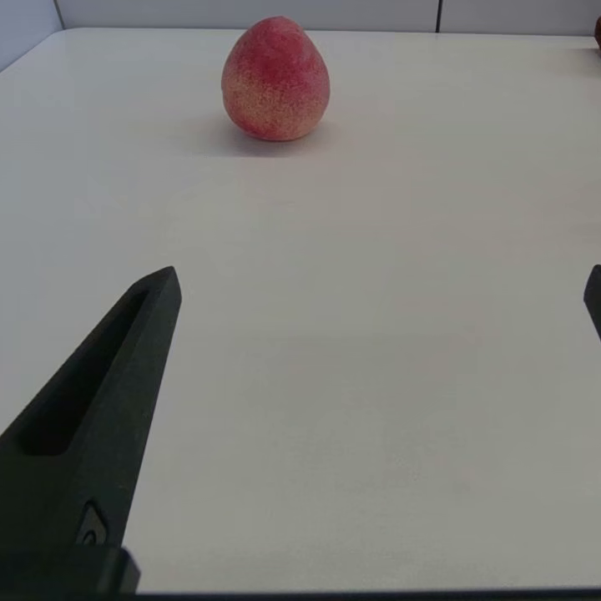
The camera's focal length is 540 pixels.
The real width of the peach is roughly 7.4 cm.
